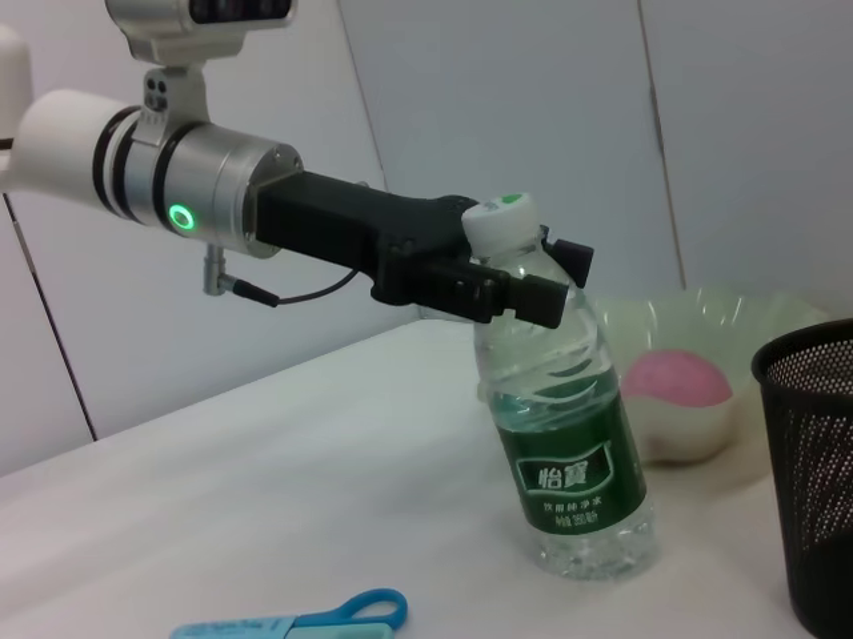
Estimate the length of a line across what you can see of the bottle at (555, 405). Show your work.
True size: about 18.2 cm
Endpoints: (485, 204), (616, 577)
Size in the image = sqrt((616 - 485)^2 + (577 - 204)^2) = 395 px
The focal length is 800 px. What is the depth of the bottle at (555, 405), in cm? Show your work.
Depth = focal length * true size / size in the image = 800 * 18.2 / 395 = 36.9 cm
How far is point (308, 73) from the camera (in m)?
0.870
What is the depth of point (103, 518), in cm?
58.4
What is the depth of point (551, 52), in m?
0.651
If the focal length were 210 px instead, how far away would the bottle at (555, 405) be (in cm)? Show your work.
Depth = focal length * true size / size in the image = 210 * 18.2 / 395 = 9.7 cm
